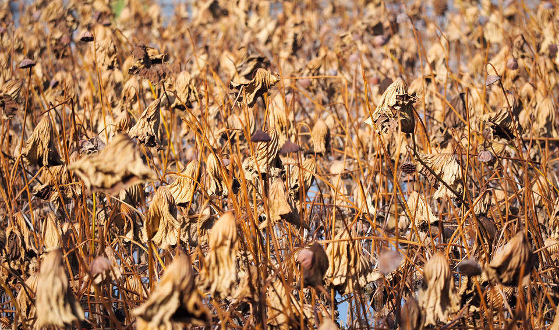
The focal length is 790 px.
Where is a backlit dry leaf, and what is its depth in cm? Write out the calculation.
Pixel: (113, 166)
Opposite edges: (70, 170), (143, 162)
Span in the image = √((143 - 70)² + (170 - 162)²) = 73 px
Actual span ≈ 23.0 cm
Distance = focal length × actual span / span in the image = 790 × 23.0 / 73 = 248.9 cm
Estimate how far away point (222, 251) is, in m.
2.641
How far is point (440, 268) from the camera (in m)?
2.800
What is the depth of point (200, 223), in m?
3.325
